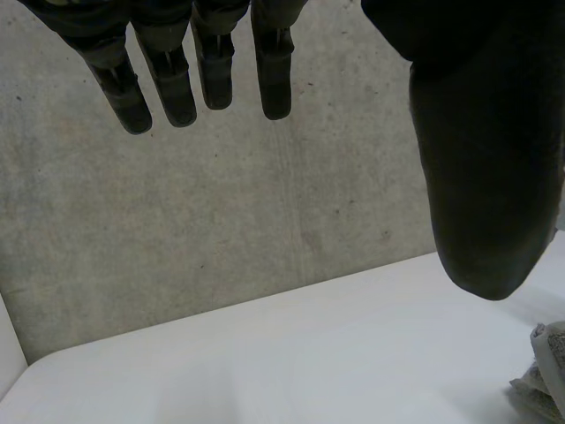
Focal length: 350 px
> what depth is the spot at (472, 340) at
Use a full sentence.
The camera's distance to the spot at (472, 340) comes out to 51.4 cm.
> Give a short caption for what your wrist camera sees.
Black robot fingers above a white surface
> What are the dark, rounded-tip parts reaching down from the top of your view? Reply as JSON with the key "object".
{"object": "robot hand fingers"}
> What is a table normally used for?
A table is normally used for holding things up at a convenient height while people work or eat.
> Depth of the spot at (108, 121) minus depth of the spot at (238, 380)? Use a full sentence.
The additional distance from the camera to the spot at (108, 121), beyond the spot at (238, 380), is 10.1 cm.
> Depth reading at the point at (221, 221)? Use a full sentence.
The depth at the point at (221, 221) is 70.6 cm.
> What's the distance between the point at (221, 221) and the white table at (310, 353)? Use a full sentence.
The distance of the point at (221, 221) from the white table at (310, 353) is about 31.0 cm.
